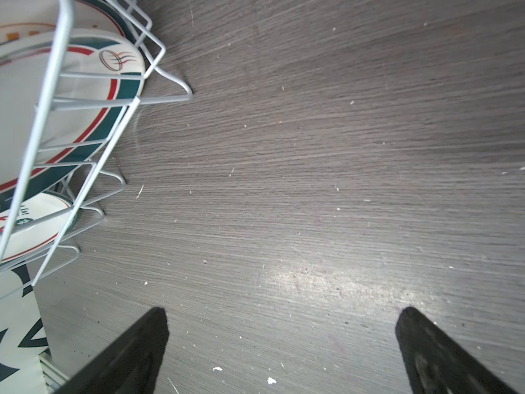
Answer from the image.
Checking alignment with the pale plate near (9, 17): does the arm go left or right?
Left
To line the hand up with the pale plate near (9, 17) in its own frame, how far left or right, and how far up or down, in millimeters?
158mm left; 105mm up
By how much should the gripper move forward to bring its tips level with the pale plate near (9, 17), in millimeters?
96mm
